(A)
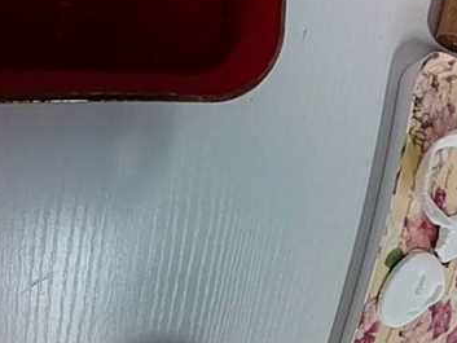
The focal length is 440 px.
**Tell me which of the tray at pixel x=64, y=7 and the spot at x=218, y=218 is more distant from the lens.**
the spot at x=218, y=218

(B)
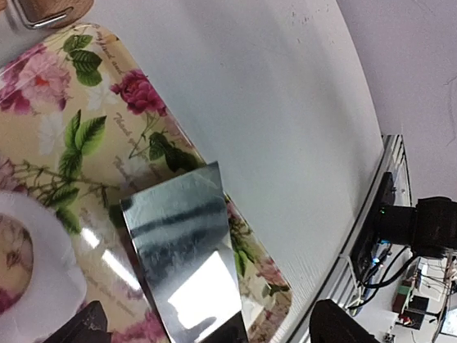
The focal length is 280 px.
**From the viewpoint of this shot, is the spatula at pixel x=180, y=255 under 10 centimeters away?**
no

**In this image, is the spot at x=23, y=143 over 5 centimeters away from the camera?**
yes

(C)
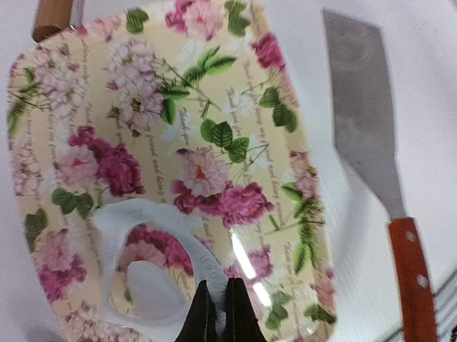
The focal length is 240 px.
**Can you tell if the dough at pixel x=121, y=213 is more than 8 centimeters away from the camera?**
yes

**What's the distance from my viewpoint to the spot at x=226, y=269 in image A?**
approximately 19.9 centimeters

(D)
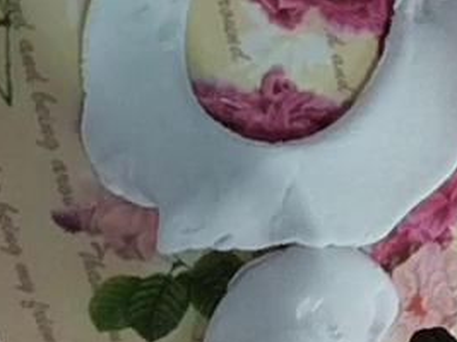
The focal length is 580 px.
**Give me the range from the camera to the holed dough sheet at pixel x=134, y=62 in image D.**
approximately 12.1 centimeters

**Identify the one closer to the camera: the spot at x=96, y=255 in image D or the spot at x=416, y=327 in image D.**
the spot at x=96, y=255 in image D

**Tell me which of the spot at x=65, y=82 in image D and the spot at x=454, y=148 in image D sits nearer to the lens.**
the spot at x=65, y=82 in image D

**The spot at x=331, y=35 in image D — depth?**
approximately 13.3 centimeters

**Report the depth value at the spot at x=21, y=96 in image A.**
approximately 12.5 centimeters

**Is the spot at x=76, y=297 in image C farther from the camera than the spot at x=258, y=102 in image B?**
no

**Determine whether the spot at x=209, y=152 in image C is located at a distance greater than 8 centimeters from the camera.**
yes

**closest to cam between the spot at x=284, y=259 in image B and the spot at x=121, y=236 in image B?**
the spot at x=121, y=236 in image B

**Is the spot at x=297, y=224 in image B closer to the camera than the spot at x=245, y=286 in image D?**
no

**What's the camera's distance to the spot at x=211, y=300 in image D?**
approximately 14.0 centimeters

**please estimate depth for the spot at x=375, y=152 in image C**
approximately 17.6 centimeters

